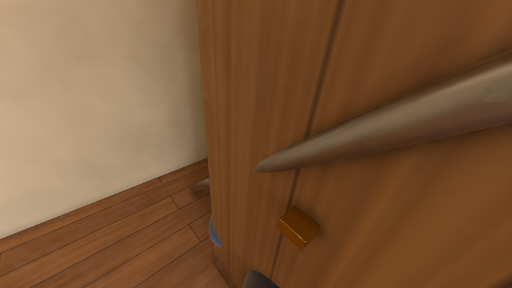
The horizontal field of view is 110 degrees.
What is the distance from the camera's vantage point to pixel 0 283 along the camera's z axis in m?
0.78

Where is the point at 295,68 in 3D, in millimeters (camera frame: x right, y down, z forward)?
(59, -112, 271)

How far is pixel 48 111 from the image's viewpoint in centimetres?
85.5

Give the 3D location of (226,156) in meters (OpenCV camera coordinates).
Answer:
(-0.084, 0.035, 0.518)

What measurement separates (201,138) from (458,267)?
4.892 ft

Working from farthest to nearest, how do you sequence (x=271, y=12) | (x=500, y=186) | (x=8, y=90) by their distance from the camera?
(x=8, y=90), (x=271, y=12), (x=500, y=186)

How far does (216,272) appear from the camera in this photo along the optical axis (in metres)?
0.88

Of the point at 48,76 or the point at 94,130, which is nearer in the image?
the point at 48,76

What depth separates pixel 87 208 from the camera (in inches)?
44.16

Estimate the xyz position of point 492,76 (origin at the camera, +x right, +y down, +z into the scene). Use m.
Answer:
(0.161, -0.046, 0.124)

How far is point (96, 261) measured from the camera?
2.893ft

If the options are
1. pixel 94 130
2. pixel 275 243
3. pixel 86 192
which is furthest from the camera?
pixel 86 192

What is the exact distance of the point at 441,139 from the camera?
178 mm

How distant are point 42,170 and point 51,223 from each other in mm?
331

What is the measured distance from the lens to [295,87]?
0.28 m

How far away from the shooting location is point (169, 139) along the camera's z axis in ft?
4.35

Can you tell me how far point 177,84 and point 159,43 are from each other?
0.803 feet

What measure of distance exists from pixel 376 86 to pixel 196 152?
4.891ft

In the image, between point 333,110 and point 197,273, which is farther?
point 197,273

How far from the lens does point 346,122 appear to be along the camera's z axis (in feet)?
0.75

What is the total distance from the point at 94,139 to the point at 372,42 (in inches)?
52.11

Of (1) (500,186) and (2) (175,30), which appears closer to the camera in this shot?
(1) (500,186)

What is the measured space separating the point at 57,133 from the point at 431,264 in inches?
55.00
